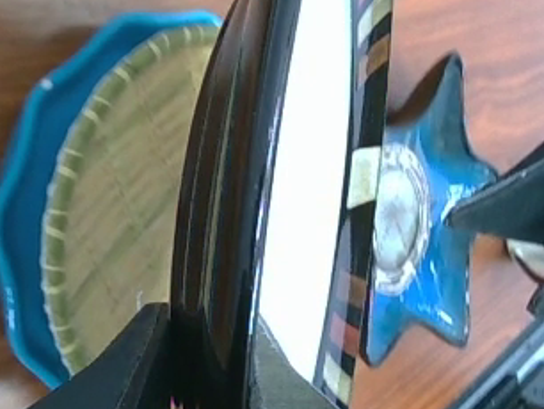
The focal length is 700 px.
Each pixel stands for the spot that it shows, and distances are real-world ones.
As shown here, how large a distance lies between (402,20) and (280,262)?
1.197 feet

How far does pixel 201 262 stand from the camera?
0.394 ft

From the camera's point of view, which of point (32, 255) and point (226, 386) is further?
point (32, 255)

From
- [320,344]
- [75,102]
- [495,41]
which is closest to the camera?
[320,344]

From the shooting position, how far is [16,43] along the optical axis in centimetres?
27.5

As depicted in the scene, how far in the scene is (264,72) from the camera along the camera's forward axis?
4.26 inches

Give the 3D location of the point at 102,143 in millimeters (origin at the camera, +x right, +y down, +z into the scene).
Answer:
(-64, -23, 258)

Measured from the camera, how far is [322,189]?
19.9 cm

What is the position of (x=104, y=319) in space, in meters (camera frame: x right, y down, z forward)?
(-0.067, 0.045, 0.272)

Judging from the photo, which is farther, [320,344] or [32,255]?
[32,255]

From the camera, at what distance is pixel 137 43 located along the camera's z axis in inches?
11.32

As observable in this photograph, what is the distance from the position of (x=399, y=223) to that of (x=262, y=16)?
402mm

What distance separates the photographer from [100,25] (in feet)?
1.004

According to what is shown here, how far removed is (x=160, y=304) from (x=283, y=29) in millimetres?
63

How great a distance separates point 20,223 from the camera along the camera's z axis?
0.825ft

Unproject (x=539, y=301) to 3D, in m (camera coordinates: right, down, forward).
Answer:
(0.113, 0.041, 0.297)

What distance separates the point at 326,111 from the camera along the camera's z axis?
19.0cm

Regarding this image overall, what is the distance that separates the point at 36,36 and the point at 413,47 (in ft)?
1.038

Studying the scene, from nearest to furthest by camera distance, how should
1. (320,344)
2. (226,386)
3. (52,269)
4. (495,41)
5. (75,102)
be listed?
(226,386) → (320,344) → (52,269) → (75,102) → (495,41)

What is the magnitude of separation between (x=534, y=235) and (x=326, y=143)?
9.00 inches

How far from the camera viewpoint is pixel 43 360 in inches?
10.34

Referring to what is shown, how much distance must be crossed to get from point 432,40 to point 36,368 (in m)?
0.401

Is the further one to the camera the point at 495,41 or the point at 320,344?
the point at 495,41
